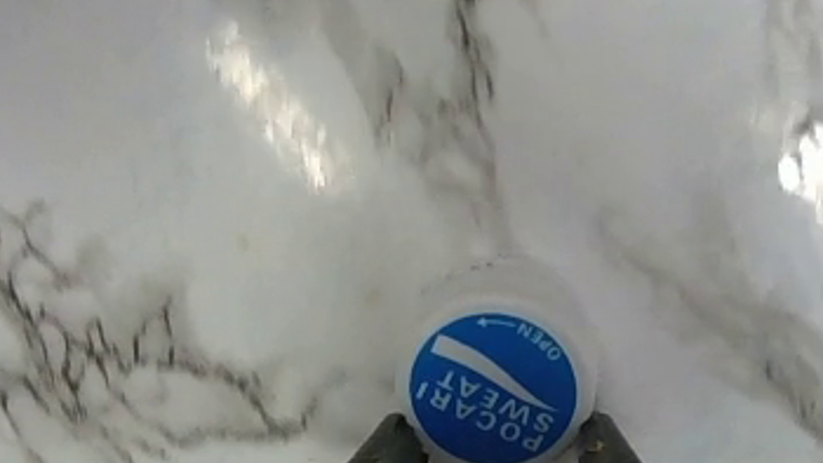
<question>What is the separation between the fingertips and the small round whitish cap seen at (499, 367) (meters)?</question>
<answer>Estimated at 0.02 meters.</answer>
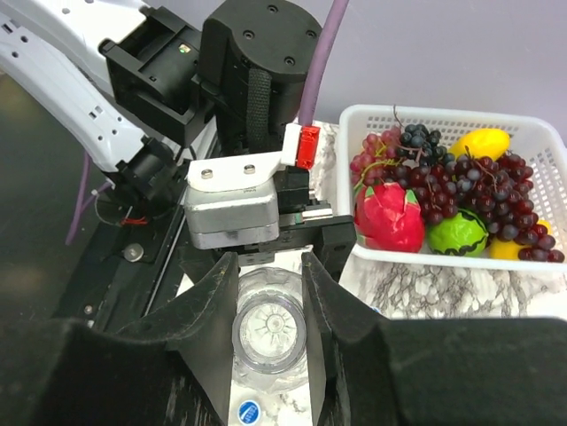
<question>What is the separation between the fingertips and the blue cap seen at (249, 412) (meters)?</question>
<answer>Estimated at 0.37 meters.</answer>
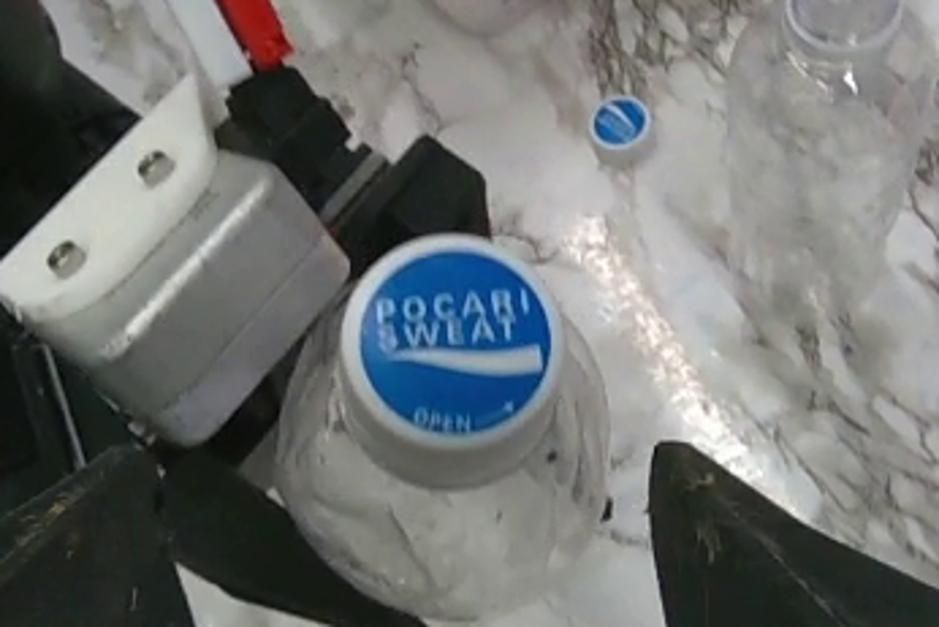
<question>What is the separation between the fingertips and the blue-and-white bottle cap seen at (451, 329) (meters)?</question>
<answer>Estimated at 0.03 meters.</answer>
